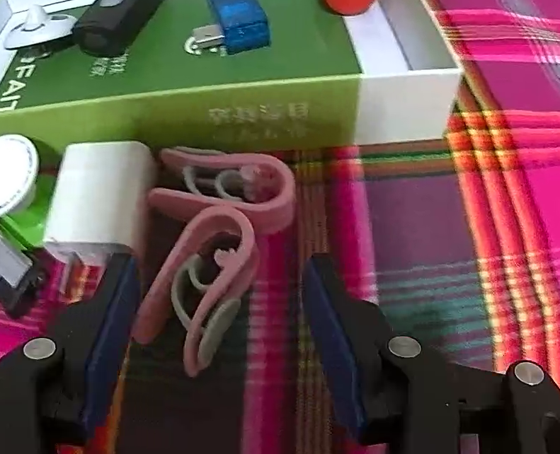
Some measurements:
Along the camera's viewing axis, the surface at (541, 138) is 16 cm out.
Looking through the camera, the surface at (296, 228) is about 15 cm away.
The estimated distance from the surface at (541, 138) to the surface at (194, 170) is 14 cm.
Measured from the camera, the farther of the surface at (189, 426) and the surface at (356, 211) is the surface at (356, 211).
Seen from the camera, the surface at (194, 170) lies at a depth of 14 cm.
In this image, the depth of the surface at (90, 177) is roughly 14 cm.
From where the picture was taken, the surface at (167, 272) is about 12 cm away.
